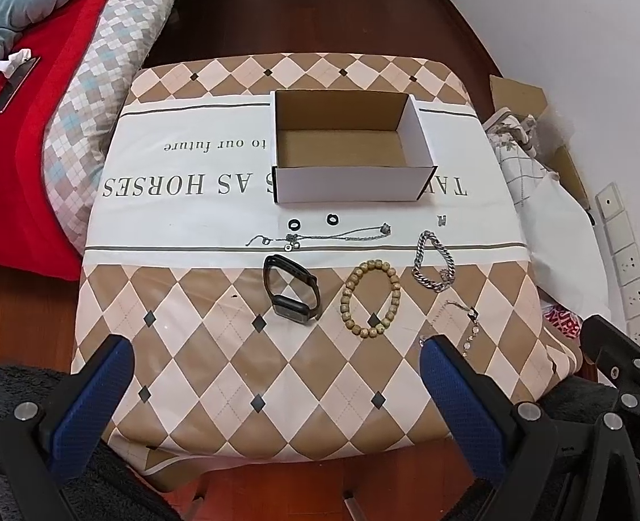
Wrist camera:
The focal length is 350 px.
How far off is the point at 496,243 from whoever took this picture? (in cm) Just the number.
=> 41.7
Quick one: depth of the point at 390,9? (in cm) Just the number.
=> 137.0
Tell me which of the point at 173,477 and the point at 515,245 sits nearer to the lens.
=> point at 173,477
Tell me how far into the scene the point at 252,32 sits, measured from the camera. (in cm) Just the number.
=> 120.4
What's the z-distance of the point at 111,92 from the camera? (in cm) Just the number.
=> 47.9
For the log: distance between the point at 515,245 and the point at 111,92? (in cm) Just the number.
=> 68.6
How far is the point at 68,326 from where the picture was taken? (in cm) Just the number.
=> 74.0
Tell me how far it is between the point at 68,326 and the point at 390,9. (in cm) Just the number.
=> 186.5
